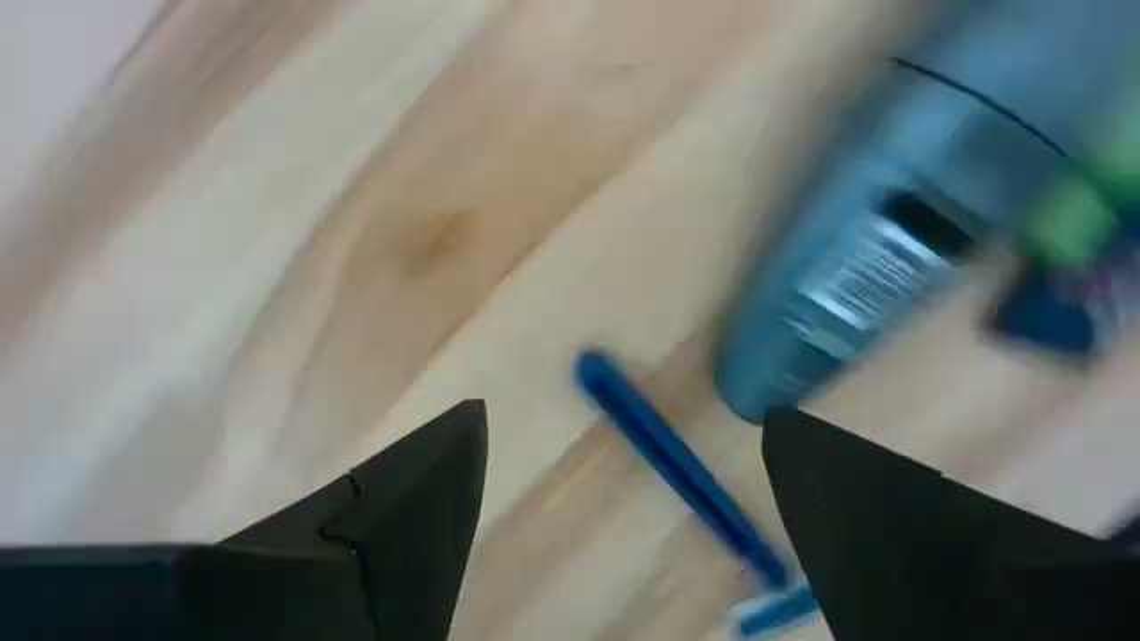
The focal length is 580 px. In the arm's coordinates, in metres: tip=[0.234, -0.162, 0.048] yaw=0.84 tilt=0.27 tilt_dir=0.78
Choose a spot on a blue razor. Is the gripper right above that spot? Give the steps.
Blue razor: pixel (686, 481)
Where the gripper would land: (538, 296)
Gap right in the picture ≈ 0.060 m
Gap up in the picture ≈ -0.085 m
Picture right, in the arm's axes = (cos(yaw), sin(yaw)) = (cos(0.84), sin(0.84)) = (0.667, 0.745)
Picture up, in the arm's axes = (-sin(yaw), cos(yaw)) = (-0.745, 0.667)
Move = gap right × picture right + gap up × picture up = 0.060 × (0.667, 0.745) + (-0.085) × (-0.745, 0.667) = (0.103, -0.012) m
Goal = tip + move = (0.234, -0.162) + (0.103, -0.012) = (0.337, -0.174) m
Length of the move = √(0.103² + (-0.012)²) = 0.104 m
Lined up (within 0.02 m)? 0.104 ≥ 0.02, so no
